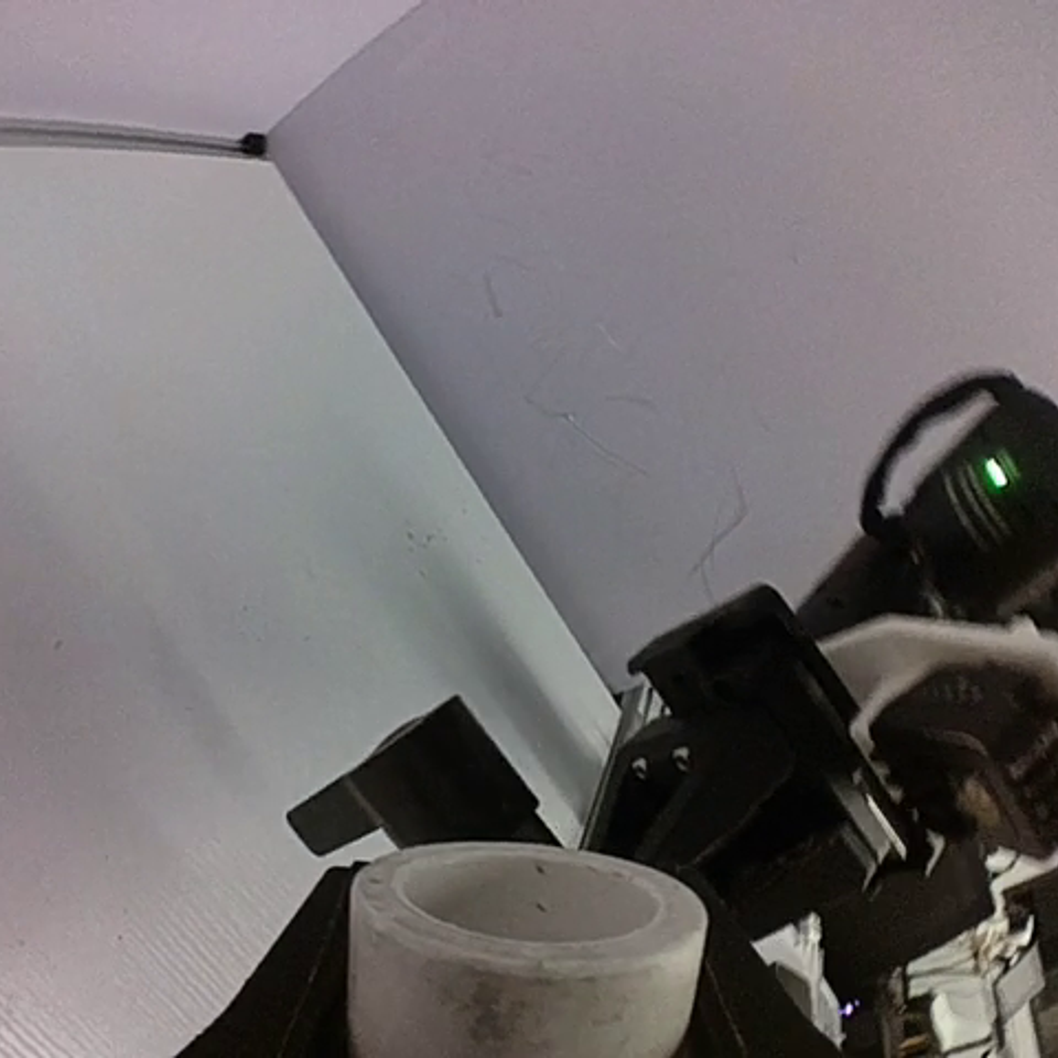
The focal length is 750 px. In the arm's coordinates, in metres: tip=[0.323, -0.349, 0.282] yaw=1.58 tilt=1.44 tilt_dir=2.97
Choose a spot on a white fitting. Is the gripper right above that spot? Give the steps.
White fitting: at (490, 948)
Going straight down, the gripper lands at: (521, 895)
Error right in the picture: about -0.023 m
Error up in the picture: about -0.017 m
Picture right, in the arm's axes = (cos(yaw), sin(yaw)) = (cos(1.58), sin(1.58)) = (-0.009, 1.000)
Picture up, in the arm's axes = (-sin(yaw), cos(yaw)) = (-1.000, -0.009)
Move = error right * picture right + error up * picture up = -0.023 * (-0.009, 1.000) + (-0.017) * (-1.000, -0.009) = (0.017, -0.023) m
Target = tip + move = (0.323, -0.349) + (0.017, -0.023) = (0.340, -0.372) m
Length of the move = sqrt(0.017^2 + (-0.023)^2) = 0.029 m
Lined up (within 0.02 m)? 0.029 >= 0.02, so no
